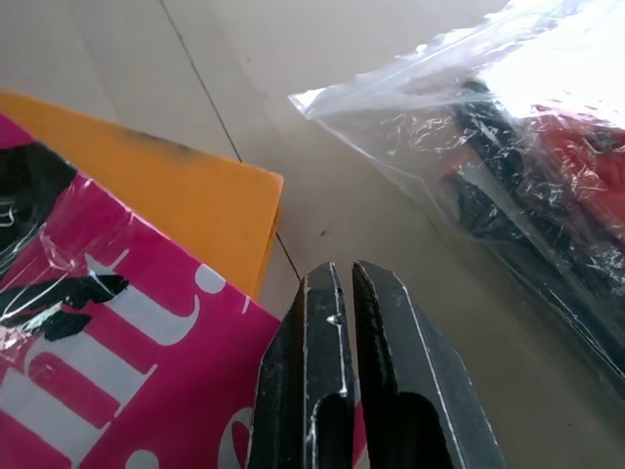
Out of point (193, 270) and point (212, 89), closest to the camera is point (193, 270).
Looking at point (25, 222) and point (222, 32), the camera sits closer to point (25, 222).
Point (87, 358) lies at roughly 8.4 centimeters from the camera.
distance from point (457, 362) to point (87, 358) is roughly 7.6 centimeters
The distance from the camera to point (327, 339) is 6.6 centimeters.
A string stretched from point (222, 32) to point (25, 222) would measure 11.6 centimeters.
Point (327, 339) lies at a distance from point (212, 89) of about 12.3 centimeters.
